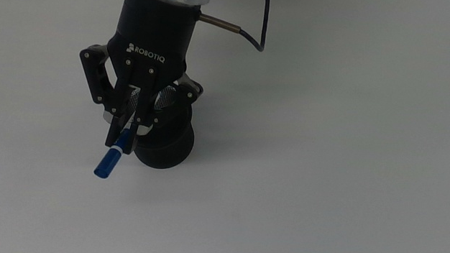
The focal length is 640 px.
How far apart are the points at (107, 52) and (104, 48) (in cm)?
0.7
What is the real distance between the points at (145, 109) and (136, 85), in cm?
2.7
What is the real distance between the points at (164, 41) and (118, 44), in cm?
5.9
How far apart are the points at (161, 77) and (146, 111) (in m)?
0.042
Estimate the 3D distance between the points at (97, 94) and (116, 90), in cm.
2.5
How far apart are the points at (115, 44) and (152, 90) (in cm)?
6.0
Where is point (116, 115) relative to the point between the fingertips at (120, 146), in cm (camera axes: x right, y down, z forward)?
-0.1, -3.5, -1.6
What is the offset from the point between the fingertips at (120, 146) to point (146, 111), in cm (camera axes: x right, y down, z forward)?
3.3, -3.9, -2.8
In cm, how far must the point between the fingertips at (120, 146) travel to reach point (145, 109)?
6.0
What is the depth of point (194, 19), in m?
0.642
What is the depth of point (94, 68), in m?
0.661
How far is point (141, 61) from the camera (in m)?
0.652
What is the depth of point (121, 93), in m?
0.658
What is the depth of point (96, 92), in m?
0.667
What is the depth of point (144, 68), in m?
0.653
